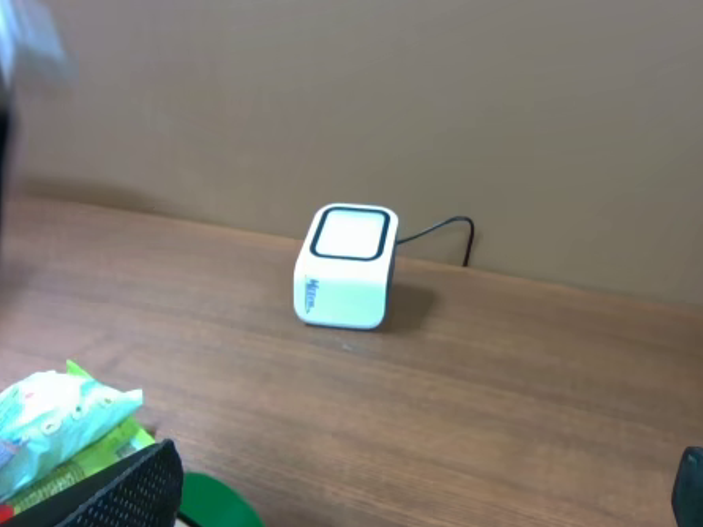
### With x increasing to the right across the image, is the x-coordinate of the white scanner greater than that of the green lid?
yes

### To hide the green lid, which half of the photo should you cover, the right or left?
left

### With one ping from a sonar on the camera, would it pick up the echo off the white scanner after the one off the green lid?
yes

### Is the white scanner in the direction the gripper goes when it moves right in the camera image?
no

